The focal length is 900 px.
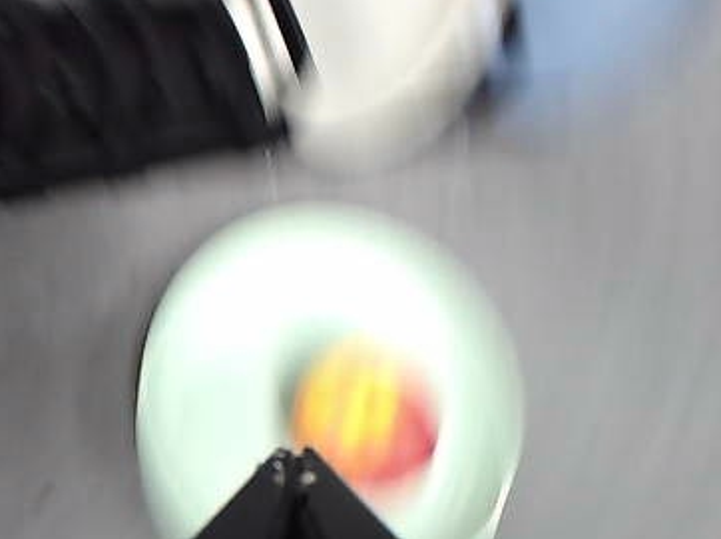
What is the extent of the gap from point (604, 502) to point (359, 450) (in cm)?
17.7

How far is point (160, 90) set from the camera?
517 mm

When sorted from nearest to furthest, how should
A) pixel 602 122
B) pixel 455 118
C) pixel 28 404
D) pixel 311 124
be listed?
pixel 28 404 → pixel 311 124 → pixel 455 118 → pixel 602 122

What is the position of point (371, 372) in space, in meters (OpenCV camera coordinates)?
(0.005, 0.049, 0.422)

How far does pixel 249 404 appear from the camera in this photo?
46.5 centimetres

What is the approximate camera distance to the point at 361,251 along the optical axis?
20.59 inches

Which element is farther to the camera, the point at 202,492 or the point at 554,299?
the point at 554,299

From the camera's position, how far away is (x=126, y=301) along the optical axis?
1.546 feet

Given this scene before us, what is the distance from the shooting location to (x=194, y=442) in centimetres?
44.4

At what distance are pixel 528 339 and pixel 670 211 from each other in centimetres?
15.4

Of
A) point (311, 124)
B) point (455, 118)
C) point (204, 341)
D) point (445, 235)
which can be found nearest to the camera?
point (204, 341)

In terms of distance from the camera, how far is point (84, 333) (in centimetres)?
45.6

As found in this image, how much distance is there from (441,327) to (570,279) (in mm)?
105

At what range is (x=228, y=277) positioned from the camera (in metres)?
0.478

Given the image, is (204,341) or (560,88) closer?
(204,341)

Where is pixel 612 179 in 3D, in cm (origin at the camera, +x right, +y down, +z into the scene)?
(16.6, -5.9, 61.6)

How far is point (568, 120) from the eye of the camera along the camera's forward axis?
0.628 meters

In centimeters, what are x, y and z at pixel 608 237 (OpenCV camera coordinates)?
(15.8, -2.0, 59.4)

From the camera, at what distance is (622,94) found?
0.654 metres

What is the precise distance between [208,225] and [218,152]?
0.145 ft

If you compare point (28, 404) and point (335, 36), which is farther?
point (335, 36)

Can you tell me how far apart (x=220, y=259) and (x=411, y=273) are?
11.9 centimetres

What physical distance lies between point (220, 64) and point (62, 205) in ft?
0.418
